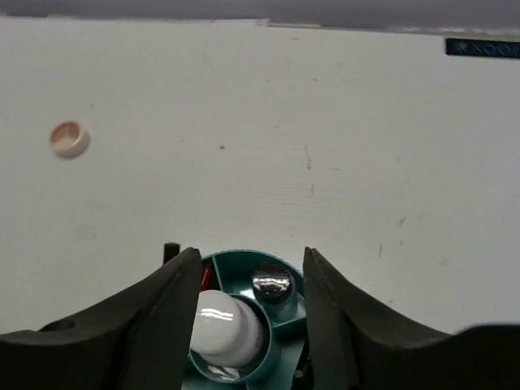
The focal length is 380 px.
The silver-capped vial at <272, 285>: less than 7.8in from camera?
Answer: No
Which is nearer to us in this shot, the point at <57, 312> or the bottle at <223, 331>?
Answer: The bottle at <223, 331> is nearer the lens.
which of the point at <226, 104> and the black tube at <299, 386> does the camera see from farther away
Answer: Farther: the point at <226, 104>
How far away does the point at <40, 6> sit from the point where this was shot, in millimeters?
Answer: 663mm or so.
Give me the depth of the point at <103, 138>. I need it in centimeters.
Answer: Looks like 52.0cm.
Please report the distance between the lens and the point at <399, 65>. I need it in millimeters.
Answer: 520mm, roughly.
